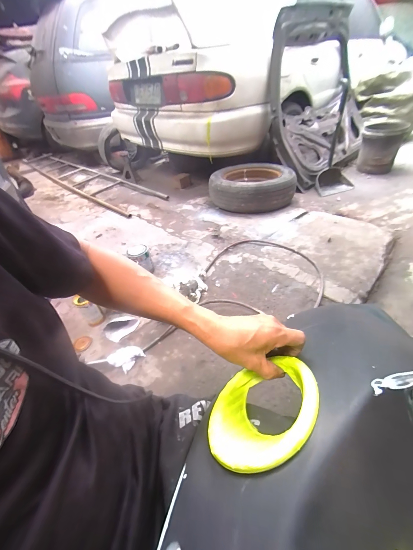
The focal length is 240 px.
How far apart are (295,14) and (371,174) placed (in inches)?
48.13

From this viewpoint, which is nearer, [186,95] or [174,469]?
[174,469]

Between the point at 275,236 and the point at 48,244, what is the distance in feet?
3.88

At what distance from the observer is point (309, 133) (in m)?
1.76

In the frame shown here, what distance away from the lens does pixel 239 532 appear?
0.629 ft

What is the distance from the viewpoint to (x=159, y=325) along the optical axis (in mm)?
914

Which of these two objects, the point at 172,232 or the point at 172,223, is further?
the point at 172,223

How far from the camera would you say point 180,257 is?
4.037 ft

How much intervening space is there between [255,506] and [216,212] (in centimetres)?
153.2

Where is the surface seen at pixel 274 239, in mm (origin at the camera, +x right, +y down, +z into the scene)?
(366, -190, 1273)

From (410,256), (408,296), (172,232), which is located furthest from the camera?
(172,232)

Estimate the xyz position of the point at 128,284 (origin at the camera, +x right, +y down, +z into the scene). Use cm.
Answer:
(-11.5, 1.4, 34.9)

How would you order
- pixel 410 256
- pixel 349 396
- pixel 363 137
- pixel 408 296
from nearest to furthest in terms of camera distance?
pixel 349 396
pixel 408 296
pixel 410 256
pixel 363 137

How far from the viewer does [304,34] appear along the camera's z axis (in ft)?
5.82

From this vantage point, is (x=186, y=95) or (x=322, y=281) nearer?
(x=322, y=281)

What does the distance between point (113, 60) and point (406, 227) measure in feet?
8.55

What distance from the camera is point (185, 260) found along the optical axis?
1.20 m

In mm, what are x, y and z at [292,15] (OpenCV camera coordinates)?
(577, -1749, 1593)

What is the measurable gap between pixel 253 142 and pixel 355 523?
6.547 feet

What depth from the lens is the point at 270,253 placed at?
1168 millimetres

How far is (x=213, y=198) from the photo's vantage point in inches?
63.93

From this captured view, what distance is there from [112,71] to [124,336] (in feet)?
7.79

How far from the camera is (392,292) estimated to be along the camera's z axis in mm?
969
